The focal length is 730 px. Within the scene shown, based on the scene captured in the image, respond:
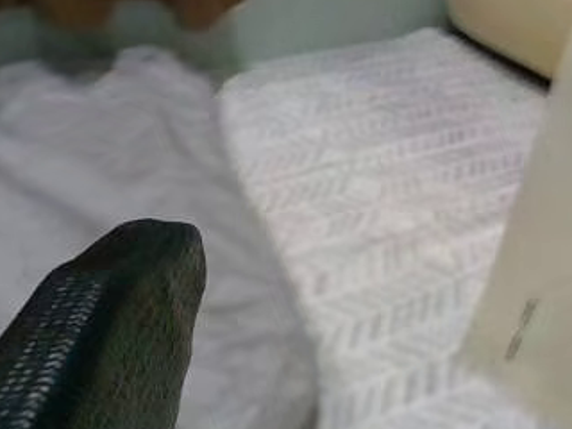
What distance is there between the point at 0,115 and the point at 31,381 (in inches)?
33.97

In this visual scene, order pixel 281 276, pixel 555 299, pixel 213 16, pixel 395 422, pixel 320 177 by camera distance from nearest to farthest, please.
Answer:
pixel 555 299, pixel 395 422, pixel 281 276, pixel 320 177, pixel 213 16

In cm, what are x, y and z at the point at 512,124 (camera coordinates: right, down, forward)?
(26.5, -10.6, 82.4)

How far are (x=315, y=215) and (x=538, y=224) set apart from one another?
1.175 ft

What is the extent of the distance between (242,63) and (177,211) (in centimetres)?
41.4

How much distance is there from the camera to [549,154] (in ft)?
1.155

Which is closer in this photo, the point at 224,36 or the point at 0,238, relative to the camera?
the point at 0,238

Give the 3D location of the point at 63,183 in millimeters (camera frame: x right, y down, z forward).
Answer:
(-212, -31, 731)

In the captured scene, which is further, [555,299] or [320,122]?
[320,122]

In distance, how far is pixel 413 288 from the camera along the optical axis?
0.597m

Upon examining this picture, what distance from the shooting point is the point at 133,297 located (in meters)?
0.079

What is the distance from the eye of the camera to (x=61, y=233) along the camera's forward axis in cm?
65.1

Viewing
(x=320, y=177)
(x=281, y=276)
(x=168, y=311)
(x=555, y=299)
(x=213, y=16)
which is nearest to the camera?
(x=168, y=311)

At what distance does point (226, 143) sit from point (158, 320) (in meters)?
0.743

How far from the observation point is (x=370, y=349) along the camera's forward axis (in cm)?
54.5

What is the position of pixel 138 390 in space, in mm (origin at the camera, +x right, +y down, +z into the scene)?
(-15, 18, 79)

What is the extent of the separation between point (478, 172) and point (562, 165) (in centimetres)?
40.4

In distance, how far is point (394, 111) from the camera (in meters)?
0.868

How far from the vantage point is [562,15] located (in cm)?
82.3

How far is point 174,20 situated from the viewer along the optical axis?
0.890m

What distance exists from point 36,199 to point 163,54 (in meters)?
0.311

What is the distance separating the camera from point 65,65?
36.64 inches

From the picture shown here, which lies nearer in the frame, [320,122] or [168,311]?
[168,311]
